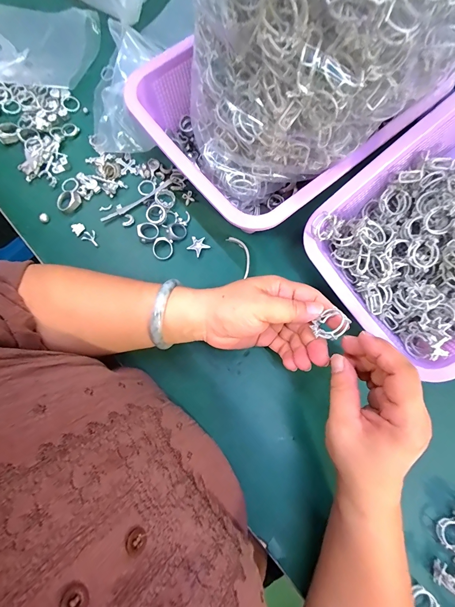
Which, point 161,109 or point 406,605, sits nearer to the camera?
point 406,605

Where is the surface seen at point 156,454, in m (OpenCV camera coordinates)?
(-0.051, 0.108, 0.206)

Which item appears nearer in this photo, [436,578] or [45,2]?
[436,578]

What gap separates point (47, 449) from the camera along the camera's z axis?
160 millimetres

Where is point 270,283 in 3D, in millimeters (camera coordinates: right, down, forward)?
(38, -18, 258)

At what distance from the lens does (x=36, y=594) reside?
131 mm

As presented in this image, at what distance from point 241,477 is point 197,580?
0.405 feet

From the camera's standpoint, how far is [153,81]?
0.308 metres

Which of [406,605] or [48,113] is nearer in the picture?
[406,605]

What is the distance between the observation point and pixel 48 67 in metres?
0.389

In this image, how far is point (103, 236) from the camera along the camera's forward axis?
1.128 feet

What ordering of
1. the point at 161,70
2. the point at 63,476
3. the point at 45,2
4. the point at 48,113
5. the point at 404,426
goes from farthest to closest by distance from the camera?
the point at 45,2 → the point at 48,113 → the point at 161,70 → the point at 404,426 → the point at 63,476

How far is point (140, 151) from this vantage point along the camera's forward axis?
0.361 meters

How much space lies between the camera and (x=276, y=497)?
0.285m

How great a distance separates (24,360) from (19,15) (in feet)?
1.672

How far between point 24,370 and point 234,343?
0.164 metres

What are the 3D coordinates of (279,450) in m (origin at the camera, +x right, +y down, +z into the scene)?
(0.053, 0.151, 0.296)

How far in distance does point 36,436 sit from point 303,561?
259 mm

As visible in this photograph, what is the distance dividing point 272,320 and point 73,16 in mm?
487

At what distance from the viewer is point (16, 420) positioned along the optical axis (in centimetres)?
16.1

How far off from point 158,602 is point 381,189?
36.0 cm

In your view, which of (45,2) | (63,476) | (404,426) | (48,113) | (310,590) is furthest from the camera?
(45,2)

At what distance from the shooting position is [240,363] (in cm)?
31.4
